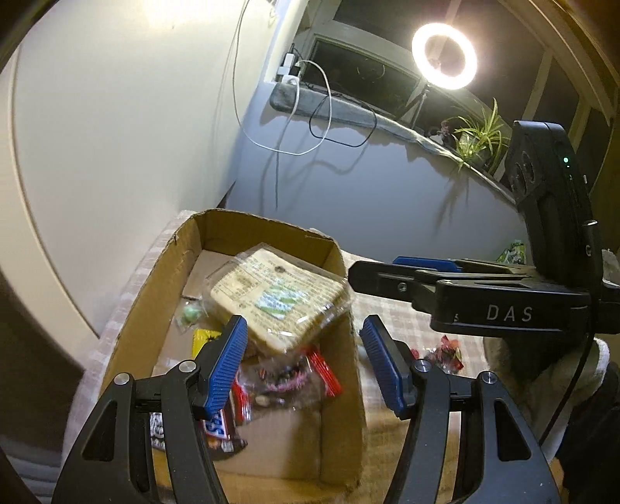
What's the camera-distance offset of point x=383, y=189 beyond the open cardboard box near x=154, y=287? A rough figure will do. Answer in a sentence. I'd say 0.53m.
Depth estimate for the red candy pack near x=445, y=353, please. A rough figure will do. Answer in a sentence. I'd estimate 0.23m.
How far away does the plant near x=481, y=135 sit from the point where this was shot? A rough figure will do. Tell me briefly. Close to 0.56m.
